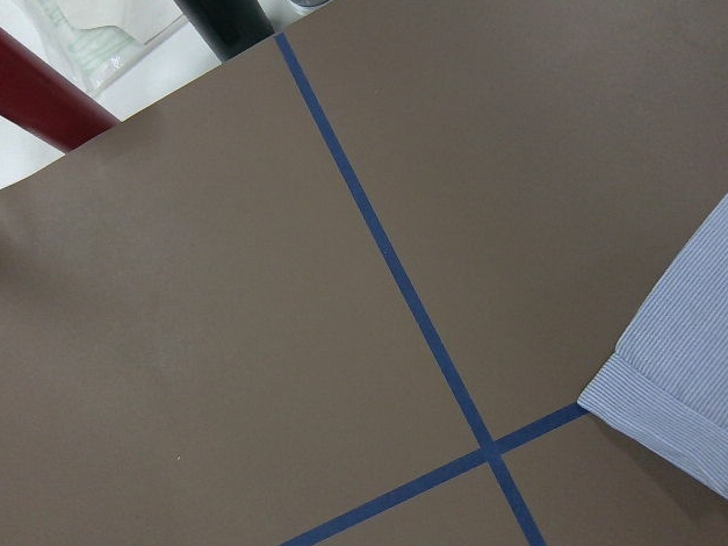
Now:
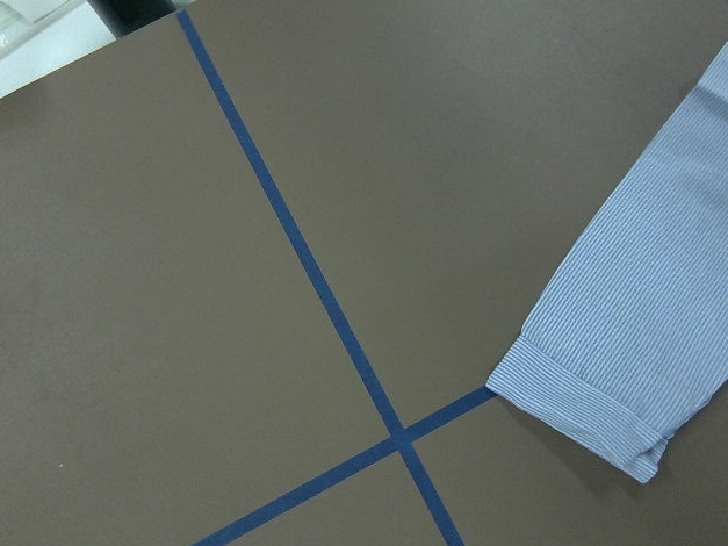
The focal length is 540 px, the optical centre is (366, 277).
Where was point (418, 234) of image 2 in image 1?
[509, 249]
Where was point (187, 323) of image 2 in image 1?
[288, 332]
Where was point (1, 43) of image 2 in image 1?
[117, 65]
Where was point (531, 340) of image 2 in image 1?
[625, 359]
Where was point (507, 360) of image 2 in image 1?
[600, 378]
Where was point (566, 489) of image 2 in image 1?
[659, 510]
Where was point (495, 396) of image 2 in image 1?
[586, 414]
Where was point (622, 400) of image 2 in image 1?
[723, 423]
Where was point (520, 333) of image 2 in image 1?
[614, 351]
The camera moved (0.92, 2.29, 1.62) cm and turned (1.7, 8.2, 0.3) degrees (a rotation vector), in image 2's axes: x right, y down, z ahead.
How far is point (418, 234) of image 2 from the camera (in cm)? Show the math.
In image 1: (509, 249)
Lens distortion: small
Without the rotation = (509, 249) rotated by (-1.7, -8.2, -0.3) degrees = (429, 265)
Parallax in y = 265 - 234 = 31 px
Pixels from centre = 265 - 277 = -12 px
Depth = (focal length · move down - pixels from centre · move ahead) / parallax = (540 · 2.29 - (-12) · 1.62) / 31 = (1236.6 - (-19.44)) / 31 = 1256.04 / 31 = 40.5 cm
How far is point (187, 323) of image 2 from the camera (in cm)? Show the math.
In image 1: (288, 332)
Lens distortion: small
Without the rotation = (288, 332) rotated by (-1.7, -8.2, -0.3) degrees = (207, 351)
Parallax in y = 351 - 323 = 28 px
Pixels from centre = 351 - 277 = 74 px
Depth = (focal length · move down - pixels from centre · move ahead) / parallax = (540 · 2.29 - 74 · 1.62) / 28 = (1236.6 - 119.88) / 28 = 1116.72 / 28 = 39.9 cm
